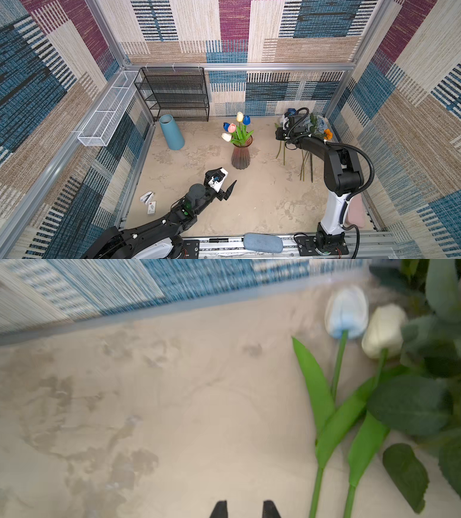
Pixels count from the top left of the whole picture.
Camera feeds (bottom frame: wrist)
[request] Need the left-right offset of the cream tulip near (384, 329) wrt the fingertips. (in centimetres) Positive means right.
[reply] +11.5
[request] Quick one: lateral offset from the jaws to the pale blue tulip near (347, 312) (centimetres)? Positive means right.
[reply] +9.1
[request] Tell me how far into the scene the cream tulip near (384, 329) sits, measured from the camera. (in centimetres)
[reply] 16.3
